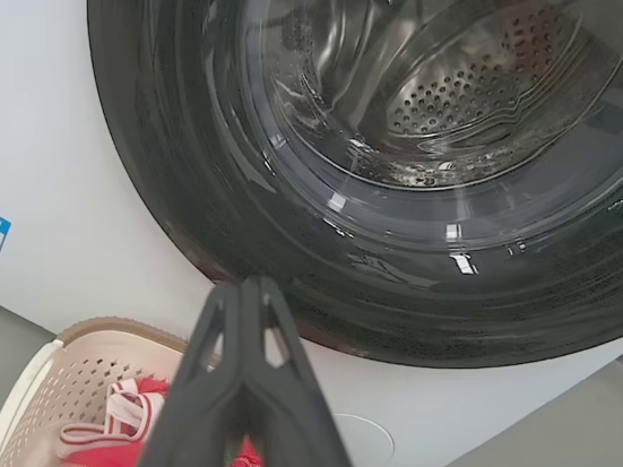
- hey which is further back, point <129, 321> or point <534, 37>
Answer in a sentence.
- Of point <129, 321> and point <534, 37>, the more remote from the camera is point <129, 321>.
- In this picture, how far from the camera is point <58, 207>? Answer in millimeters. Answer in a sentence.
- In camera coordinates, point <58, 207> has a depth of 426 mm.
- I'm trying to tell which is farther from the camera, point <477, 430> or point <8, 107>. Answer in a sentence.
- Of point <477, 430> and point <8, 107>, the one farther from the camera is point <477, 430>.
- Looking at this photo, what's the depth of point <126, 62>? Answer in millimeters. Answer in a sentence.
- The distance between the lens and point <126, 62> is 322 mm.
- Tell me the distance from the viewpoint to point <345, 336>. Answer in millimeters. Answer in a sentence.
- Measured from the camera, point <345, 336> is 423 mm away.
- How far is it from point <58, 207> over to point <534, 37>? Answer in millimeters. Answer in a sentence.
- The distance of point <58, 207> from point <534, 37> is about 367 mm.
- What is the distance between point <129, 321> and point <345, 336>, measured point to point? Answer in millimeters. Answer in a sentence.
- Going straight from point <129, 321> to point <345, 336> covers 174 mm.
